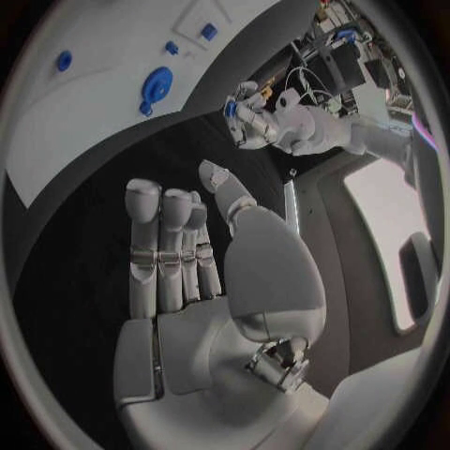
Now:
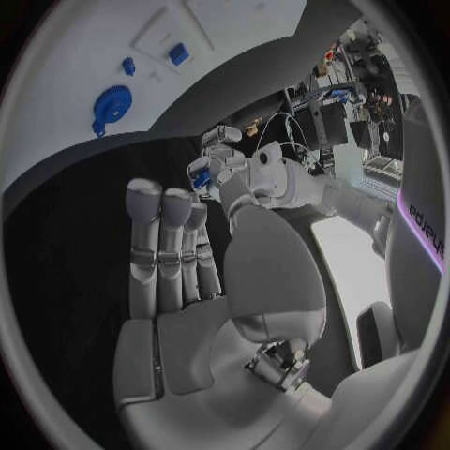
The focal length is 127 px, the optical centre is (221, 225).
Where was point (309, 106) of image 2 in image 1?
[320, 53]
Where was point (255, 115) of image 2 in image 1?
[268, 76]
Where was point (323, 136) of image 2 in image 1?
[341, 80]
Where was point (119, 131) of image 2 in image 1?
[164, 109]
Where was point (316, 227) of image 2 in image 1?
[349, 180]
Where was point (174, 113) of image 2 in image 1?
[202, 87]
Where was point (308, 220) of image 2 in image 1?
[341, 175]
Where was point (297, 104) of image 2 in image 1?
[307, 54]
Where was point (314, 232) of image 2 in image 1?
[347, 186]
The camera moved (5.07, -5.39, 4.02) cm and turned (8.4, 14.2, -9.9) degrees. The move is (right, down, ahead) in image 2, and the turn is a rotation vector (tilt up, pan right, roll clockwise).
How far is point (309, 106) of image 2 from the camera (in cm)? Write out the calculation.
In image 1: (320, 53)
Lens distortion: too large to triangulate
Depth ≈ 79.2 cm
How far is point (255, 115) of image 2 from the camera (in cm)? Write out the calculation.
In image 1: (268, 76)
Lens distortion: too large to triangulate
Depth ≈ 120.1 cm
